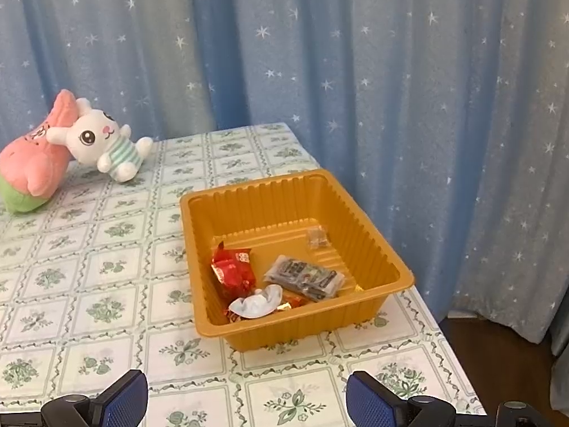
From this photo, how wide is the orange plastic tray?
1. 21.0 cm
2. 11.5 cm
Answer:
1. 21.0 cm
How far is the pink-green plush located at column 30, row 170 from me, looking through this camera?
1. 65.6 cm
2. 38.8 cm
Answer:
1. 65.6 cm
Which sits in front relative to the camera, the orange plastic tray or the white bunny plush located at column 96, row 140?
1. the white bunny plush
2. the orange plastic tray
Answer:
2. the orange plastic tray
